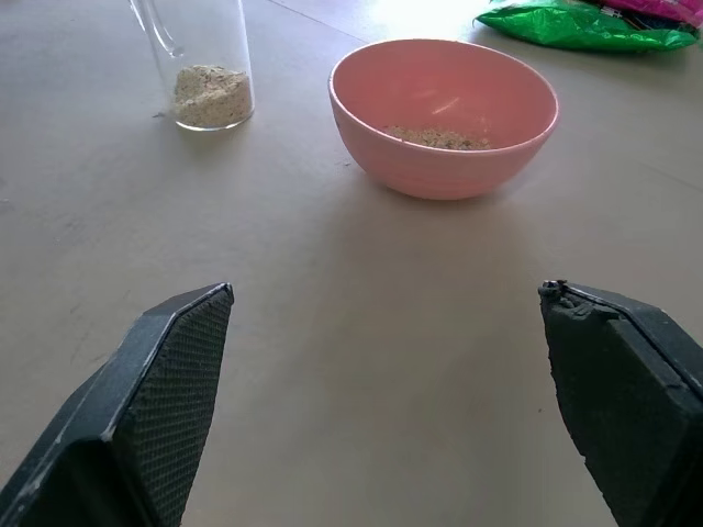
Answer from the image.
### Which of the surface at <151, 125> and the surface at <385, 212> is the camera farther from?
The surface at <151, 125>

### Need depth of the bowl at <443, 115> from the camera. Give it in cm. A rough figure will do.
30 centimeters

### Based on this photo, what's the distance between the surface at <179, 278> and the bowl at <443, 115>? Give it in cm. A rough figure will do.
20 centimeters

### Depth reading at the surface at <383, 102>? Give it in cm. A rough figure will do.
31 centimeters

